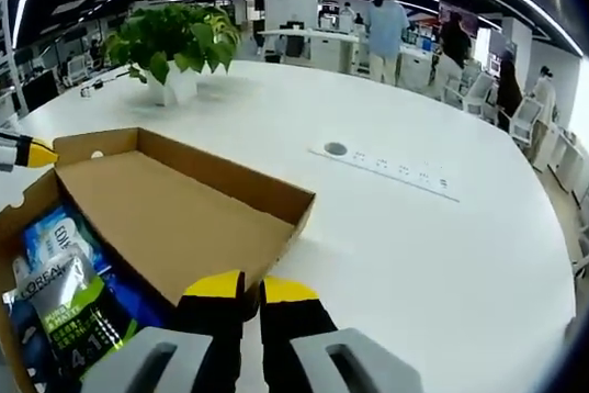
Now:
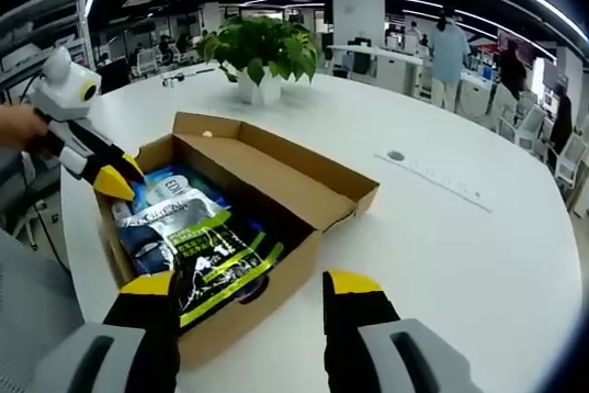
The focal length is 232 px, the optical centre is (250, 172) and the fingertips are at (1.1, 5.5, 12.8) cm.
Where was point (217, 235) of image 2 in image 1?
[90, 317]
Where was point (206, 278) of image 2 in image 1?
[82, 379]
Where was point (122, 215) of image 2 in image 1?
[20, 276]
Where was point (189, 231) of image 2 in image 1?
[63, 310]
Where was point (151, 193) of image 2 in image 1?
[43, 246]
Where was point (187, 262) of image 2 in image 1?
[64, 357]
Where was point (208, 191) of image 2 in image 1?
[92, 242]
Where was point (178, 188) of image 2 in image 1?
[64, 238]
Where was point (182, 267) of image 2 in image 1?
[60, 362]
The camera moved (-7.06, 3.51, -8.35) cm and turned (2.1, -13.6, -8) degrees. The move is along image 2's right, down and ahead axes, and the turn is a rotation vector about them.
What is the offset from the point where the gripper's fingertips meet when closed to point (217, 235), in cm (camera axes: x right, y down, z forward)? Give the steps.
Same point in image 1: (90, 317)
Lens distortion: too large to triangulate
Depth ~ 22.2 cm
Right of the camera ~ -3.2 cm
Down from the camera ~ 6.2 cm
Offset = (right, down, depth) - fingertips = (-3.2, 6.2, 22.2) - (1.1, 5.5, 12.8) = (-4.3, 0.7, 9.4) cm
Between the fingers? no
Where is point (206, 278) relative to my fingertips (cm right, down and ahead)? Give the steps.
Same point in image 1: (82, 379)
Lens distortion: too large to triangulate
Depth ~ 17.5 cm
Right of the camera ~ -3.6 cm
Down from the camera ~ 8.7 cm
Offset = (right, down, depth) - fingertips = (-3.6, 8.7, 17.5) - (1.1, 5.5, 12.8) = (-4.7, 3.2, 4.7) cm
Between the fingers? no
